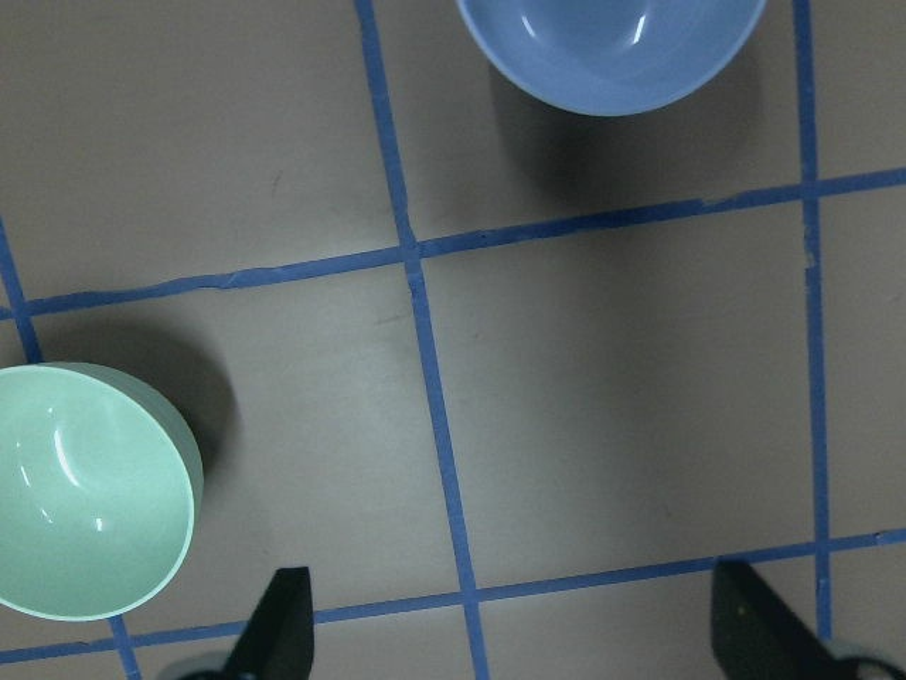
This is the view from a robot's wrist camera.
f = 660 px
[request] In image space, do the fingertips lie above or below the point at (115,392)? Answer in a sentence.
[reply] In the frame, the fingertips are below the point at (115,392).
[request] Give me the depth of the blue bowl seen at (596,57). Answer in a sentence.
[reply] Relative to the camera, the blue bowl seen at (596,57) sits at a depth of 14.1 inches.
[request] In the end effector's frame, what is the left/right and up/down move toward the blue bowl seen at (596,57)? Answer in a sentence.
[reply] Relative to where the gripper currently aims, the blue bowl seen at (596,57) lies 2.5 inches to the right and 7.5 inches up.
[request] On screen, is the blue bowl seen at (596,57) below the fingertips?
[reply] No.
